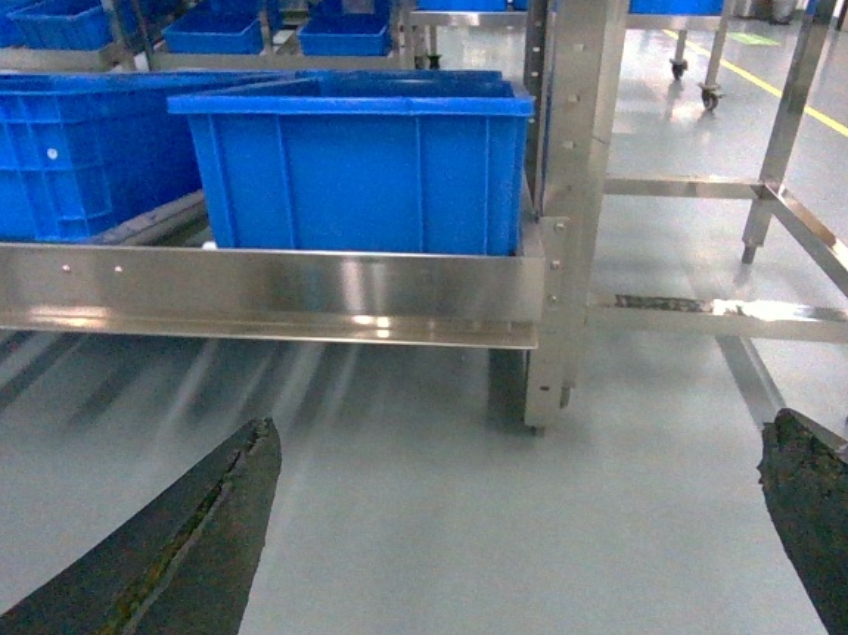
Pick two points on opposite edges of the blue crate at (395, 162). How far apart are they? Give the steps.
Actual span: about 32.7 cm
Edges: (200, 159), (523, 164)
Apparent span = sqrt((523 - 200)^2 + (164 - 159)^2) = 323 px
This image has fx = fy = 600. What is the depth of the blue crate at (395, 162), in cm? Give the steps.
Distance = focal length * actual span / apparent span = 600 * 32.7 / 323 = 60.7 cm
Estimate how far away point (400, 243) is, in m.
0.62
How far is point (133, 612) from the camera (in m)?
0.06
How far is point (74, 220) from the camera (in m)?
0.66
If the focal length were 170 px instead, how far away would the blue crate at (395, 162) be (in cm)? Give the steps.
Distance = focal length * actual span / apparent span = 170 * 32.7 / 323 = 17.2 cm
